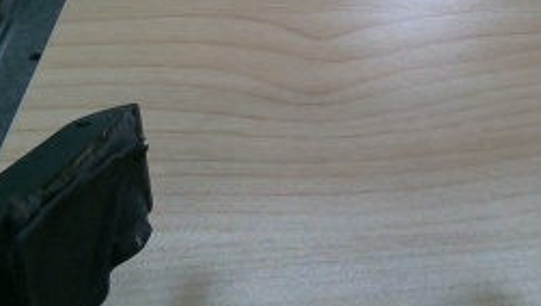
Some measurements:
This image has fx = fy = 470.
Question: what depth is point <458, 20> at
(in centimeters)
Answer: 15.9 cm from the camera.

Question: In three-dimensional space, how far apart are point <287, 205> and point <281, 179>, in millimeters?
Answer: 8 mm or so.

